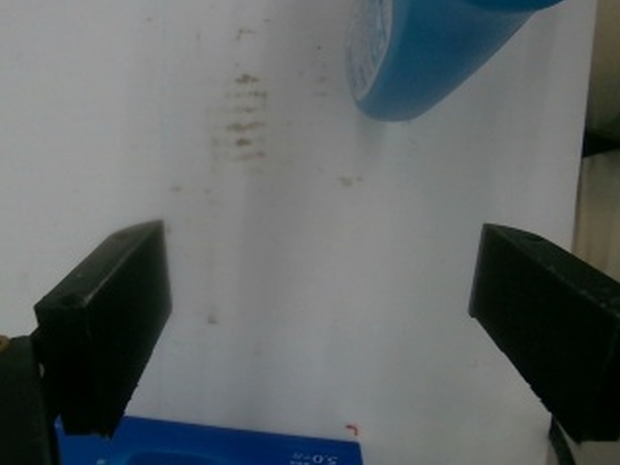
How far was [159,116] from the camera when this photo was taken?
0.308m

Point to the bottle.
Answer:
[432, 51]

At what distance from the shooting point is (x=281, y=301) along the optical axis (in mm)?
320

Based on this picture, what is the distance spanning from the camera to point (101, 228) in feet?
1.034

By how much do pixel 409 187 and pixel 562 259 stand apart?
231mm

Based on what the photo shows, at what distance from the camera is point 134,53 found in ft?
0.998

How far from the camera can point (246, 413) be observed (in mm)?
327

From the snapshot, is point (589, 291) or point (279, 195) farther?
point (279, 195)

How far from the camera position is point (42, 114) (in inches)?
12.12

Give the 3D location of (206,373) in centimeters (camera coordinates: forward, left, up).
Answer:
(32.4, 8.0, -10.9)

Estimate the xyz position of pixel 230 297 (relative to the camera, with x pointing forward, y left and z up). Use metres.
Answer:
(0.319, 0.061, -0.049)

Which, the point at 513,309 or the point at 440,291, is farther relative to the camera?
the point at 440,291

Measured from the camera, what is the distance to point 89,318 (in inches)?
2.62

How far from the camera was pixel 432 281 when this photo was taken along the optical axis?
1.045ft

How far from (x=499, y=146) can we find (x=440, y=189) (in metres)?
0.050

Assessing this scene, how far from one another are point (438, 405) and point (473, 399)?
0.086ft

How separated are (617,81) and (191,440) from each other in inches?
20.41
